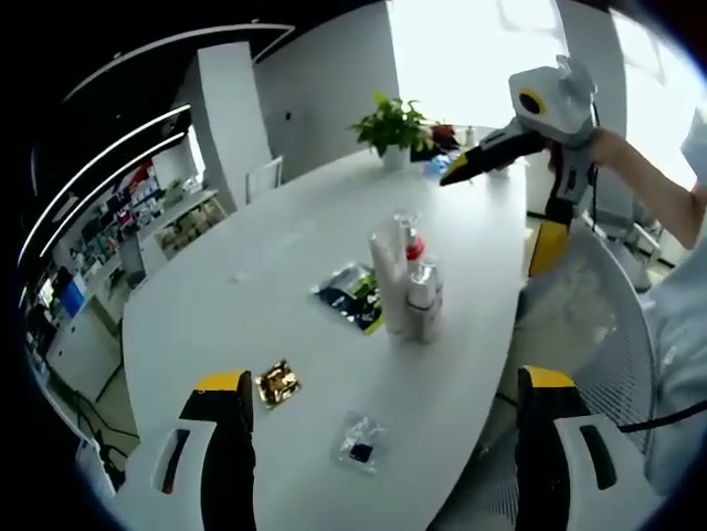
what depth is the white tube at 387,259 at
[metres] Around 0.226 metres.
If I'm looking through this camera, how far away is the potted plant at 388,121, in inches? It's about 34.7 inches away.
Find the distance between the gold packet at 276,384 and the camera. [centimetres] I'd estimate 29.2 centimetres.
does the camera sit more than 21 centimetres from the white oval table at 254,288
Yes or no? Yes
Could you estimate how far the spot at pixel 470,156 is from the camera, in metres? About 0.226 metres from the camera.
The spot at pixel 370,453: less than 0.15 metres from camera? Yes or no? No
